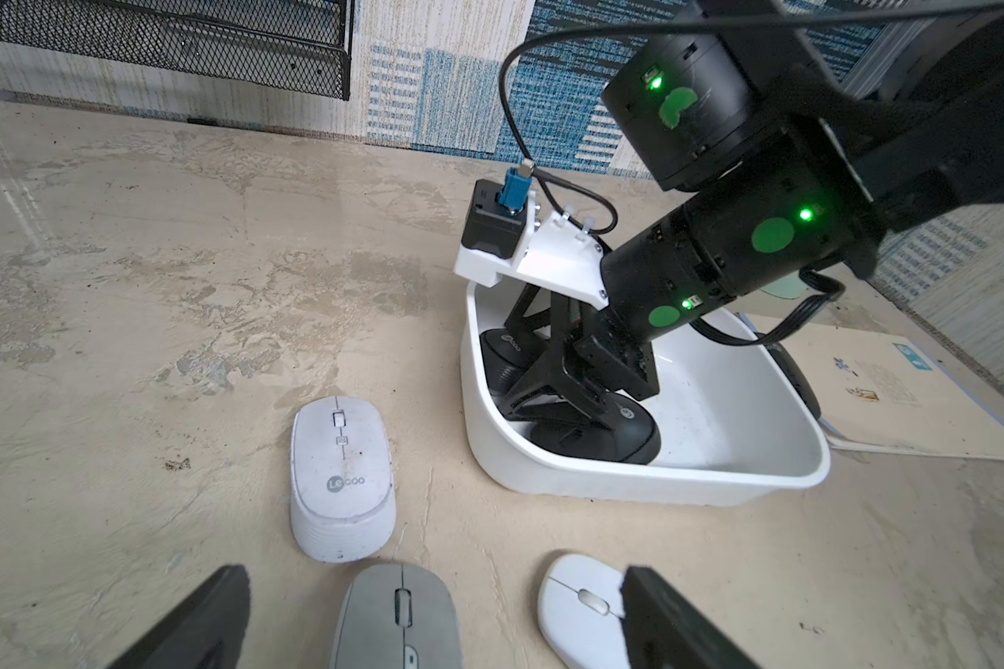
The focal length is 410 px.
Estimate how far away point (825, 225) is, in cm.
16.1
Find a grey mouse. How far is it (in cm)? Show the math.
Location: (397, 646)
Edge pixels: (332, 646), (461, 646)
Size in pixels = 461 − 332 = 129 px
True size ≈ 5.7 cm
Distance from the camera = focal length × true size / size in pixels = 410 × 5.7 / 129 = 18.1 cm
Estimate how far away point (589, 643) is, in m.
0.20
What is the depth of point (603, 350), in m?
0.21
